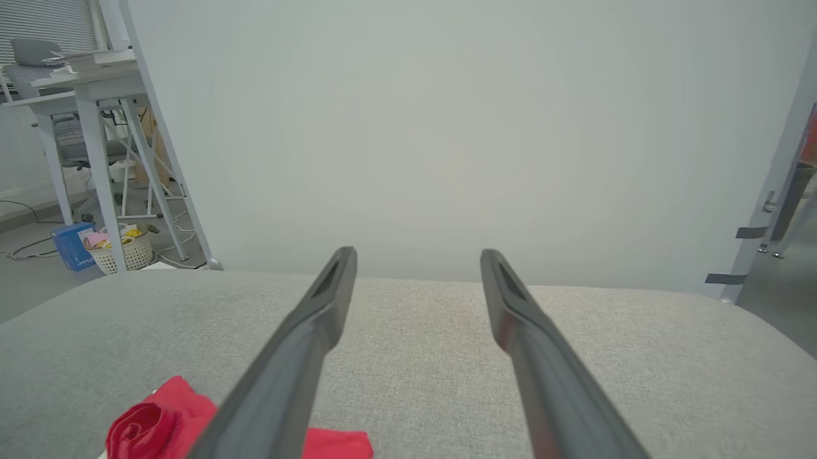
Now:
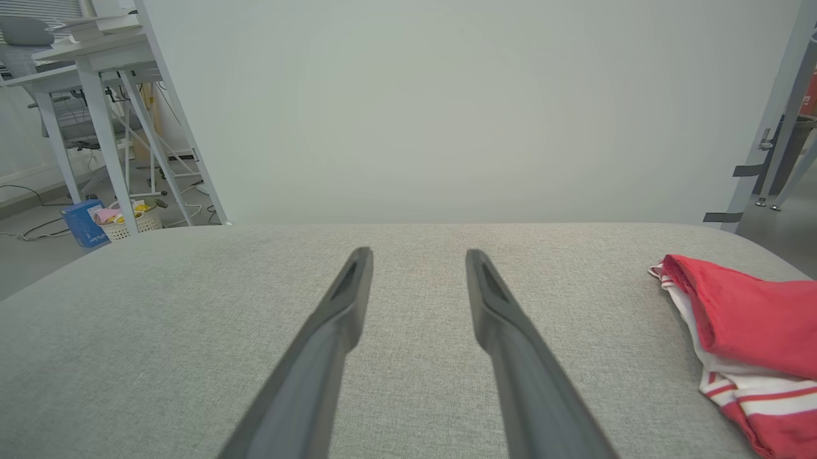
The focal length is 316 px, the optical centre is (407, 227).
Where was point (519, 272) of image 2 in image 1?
hidden
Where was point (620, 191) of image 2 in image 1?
[618, 248]
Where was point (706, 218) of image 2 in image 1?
[708, 279]
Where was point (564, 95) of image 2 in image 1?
[559, 150]
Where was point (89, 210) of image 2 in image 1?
[79, 233]
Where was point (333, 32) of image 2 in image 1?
[325, 78]
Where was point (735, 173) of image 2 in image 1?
[738, 235]
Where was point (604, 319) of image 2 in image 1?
hidden
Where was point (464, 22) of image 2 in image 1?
[458, 75]
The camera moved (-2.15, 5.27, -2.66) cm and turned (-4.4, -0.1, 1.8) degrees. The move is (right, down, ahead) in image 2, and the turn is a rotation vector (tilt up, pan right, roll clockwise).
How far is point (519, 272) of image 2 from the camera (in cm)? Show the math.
In image 1: hidden, so can't triangulate
Depth by eye: about 35.2 cm
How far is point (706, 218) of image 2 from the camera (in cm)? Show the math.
In image 1: (708, 279)
Lens distortion: too large to triangulate
Depth by eye: about 58.9 cm
